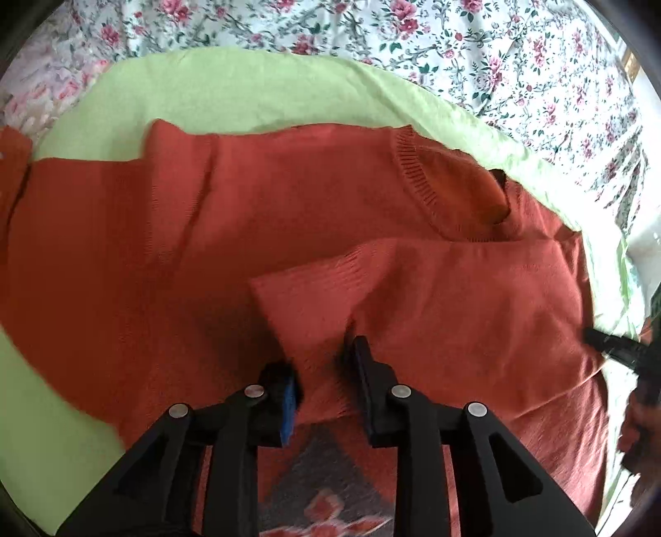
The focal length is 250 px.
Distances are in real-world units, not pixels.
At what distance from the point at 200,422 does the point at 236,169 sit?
0.158 meters

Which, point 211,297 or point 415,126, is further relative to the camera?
point 415,126

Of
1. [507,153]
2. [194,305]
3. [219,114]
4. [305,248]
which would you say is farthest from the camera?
[507,153]

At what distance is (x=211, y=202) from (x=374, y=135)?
0.495 ft

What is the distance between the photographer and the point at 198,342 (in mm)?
119

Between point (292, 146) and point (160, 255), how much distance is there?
0.129 m

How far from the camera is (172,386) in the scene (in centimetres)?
10.6

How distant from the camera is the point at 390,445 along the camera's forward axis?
64 mm

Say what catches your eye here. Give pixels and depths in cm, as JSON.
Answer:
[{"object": "rust-orange knit sweater", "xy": [289, 215], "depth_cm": 16.1}, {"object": "light green sheet", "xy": [231, 91], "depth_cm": 20.3}]

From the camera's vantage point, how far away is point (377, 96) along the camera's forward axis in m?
0.237

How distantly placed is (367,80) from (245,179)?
0.700ft

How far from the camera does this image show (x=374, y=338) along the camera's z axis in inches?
5.01

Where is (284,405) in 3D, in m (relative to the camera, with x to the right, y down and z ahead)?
(-0.014, 0.042, 0.074)

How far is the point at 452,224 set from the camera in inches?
7.41

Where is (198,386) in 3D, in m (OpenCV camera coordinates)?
(-0.065, 0.056, 0.110)

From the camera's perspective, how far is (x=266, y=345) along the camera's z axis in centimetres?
12.5

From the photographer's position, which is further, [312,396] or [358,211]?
[358,211]

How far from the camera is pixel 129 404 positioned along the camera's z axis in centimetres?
9.5
